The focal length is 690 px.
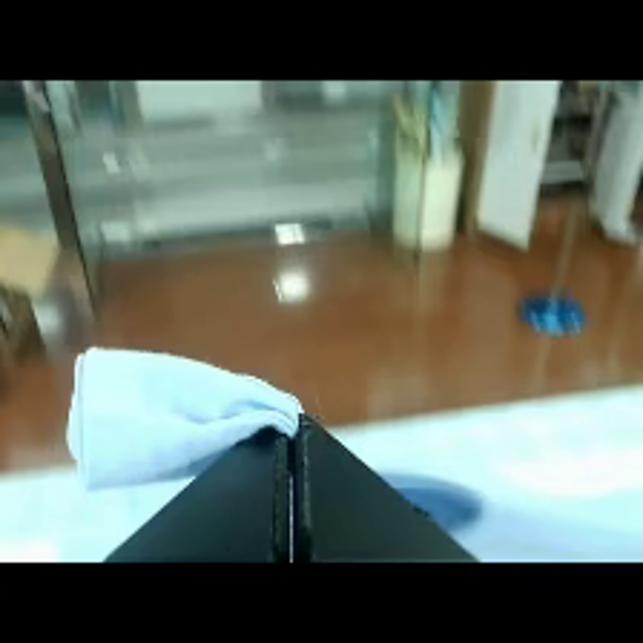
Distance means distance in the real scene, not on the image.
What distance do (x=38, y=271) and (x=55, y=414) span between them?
1.051 feet

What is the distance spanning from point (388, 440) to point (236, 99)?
92.0 centimetres

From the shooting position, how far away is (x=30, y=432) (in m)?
1.083

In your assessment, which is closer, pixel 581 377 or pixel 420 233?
pixel 581 377

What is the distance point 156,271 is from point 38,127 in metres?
0.403

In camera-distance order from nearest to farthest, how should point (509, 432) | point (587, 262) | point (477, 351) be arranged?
point (509, 432) → point (477, 351) → point (587, 262)

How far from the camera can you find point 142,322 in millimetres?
1403

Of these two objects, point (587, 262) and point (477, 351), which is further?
point (587, 262)

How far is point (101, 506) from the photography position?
3.032 ft

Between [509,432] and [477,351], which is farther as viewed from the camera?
[477,351]

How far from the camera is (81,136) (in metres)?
1.498

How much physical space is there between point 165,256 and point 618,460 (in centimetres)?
108.2

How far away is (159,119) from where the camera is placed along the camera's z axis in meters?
1.531

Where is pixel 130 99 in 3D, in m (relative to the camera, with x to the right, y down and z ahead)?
(-0.367, -0.507, 1.494)

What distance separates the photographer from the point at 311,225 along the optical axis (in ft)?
5.759

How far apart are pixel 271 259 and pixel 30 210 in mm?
553

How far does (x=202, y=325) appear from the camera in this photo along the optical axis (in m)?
1.385

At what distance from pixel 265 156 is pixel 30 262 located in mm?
615

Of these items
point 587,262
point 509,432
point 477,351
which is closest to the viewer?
point 509,432

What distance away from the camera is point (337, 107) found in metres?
1.619

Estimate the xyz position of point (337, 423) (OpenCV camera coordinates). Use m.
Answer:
(0.061, 0.147, 1.115)

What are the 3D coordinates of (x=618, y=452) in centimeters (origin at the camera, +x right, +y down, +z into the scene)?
(45.0, 16.9, 97.3)

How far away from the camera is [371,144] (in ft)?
5.535
